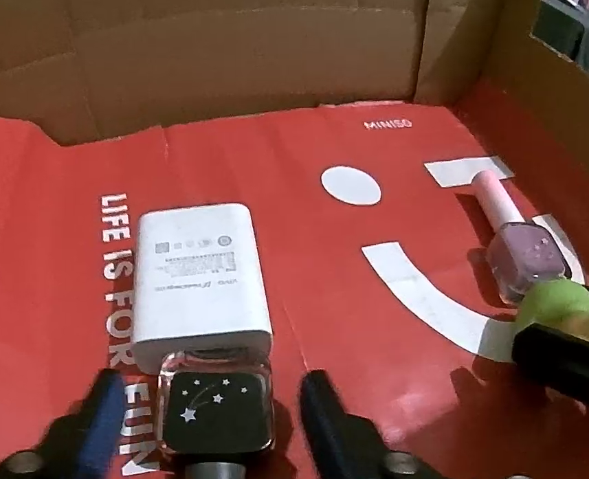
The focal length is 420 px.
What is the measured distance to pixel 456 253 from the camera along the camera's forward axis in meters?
0.19

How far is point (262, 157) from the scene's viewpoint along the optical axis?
0.23m

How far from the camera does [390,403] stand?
137 mm

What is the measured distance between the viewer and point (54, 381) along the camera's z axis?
12.4cm

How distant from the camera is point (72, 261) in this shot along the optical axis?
0.537ft

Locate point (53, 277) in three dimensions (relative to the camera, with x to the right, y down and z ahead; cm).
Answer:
(-9.9, 1.5, 15.4)

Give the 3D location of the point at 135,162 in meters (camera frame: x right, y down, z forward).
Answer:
(-0.085, -0.043, 0.217)

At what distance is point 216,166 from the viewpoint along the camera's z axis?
21.6 cm

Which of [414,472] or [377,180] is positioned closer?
[414,472]

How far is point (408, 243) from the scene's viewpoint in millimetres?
191

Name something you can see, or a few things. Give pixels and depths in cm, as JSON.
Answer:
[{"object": "white charger", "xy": [201, 281], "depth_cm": 13.5}, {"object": "dark nail polish bottle", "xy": [214, 453], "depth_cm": 10.2}, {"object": "red paper liner", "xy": [8, 315], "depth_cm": 13.0}]

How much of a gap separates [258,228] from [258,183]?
0.105 ft

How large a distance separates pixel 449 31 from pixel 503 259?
0.540ft

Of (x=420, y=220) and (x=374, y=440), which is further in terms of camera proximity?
(x=420, y=220)

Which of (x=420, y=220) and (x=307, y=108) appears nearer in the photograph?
(x=420, y=220)

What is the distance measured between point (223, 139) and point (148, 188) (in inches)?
2.18

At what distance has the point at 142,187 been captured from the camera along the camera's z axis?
20.2 cm

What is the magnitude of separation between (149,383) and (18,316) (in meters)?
0.06
